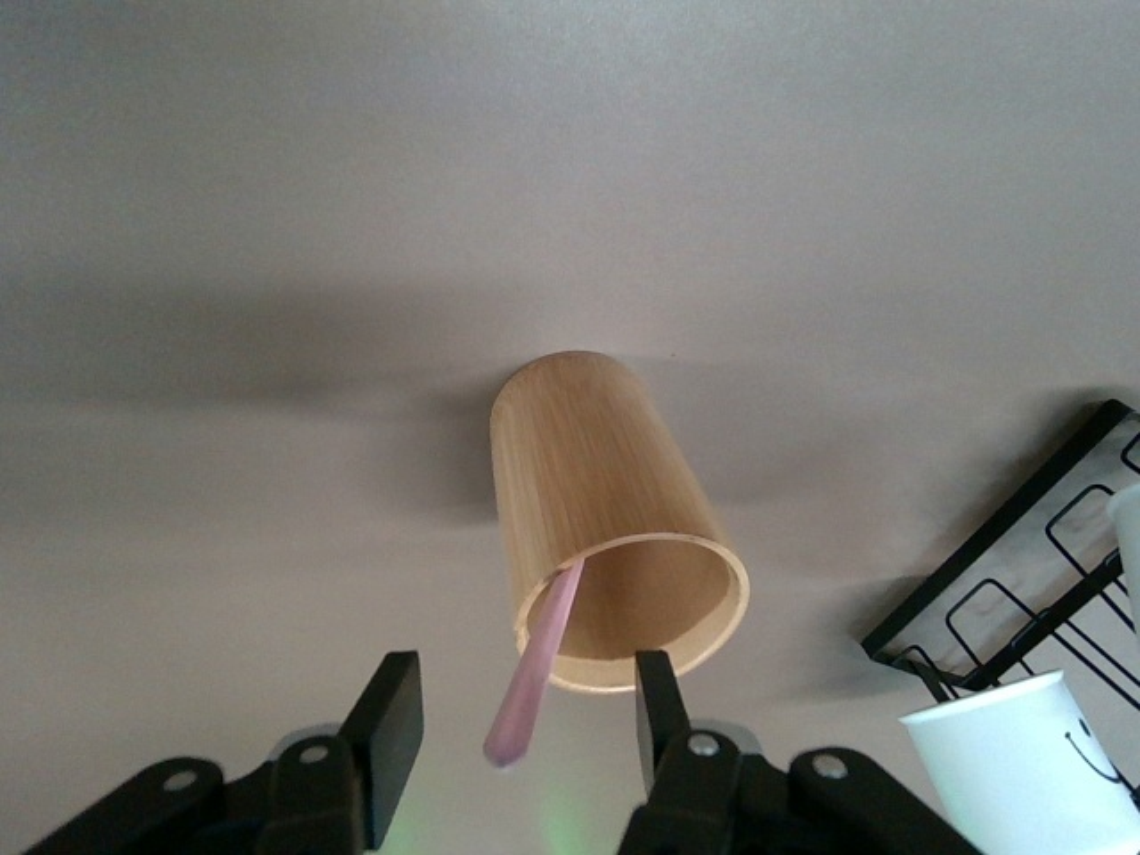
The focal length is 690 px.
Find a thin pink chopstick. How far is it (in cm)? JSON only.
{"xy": [508, 738], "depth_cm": 13.4}
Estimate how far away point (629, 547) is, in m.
0.30
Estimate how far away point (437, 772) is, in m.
0.48
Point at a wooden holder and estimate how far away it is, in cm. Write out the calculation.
Location: (595, 485)
Edges: (505, 534), (709, 505)
Size in pixels = √((709 - 505)² + (534 - 505)²) = 206 px
Actual size ≈ 7.3 cm
Depth = focal length · actual size / size in pixels = 690 · 7.3 / 206 = 24.5 cm
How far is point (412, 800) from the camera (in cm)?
49.6
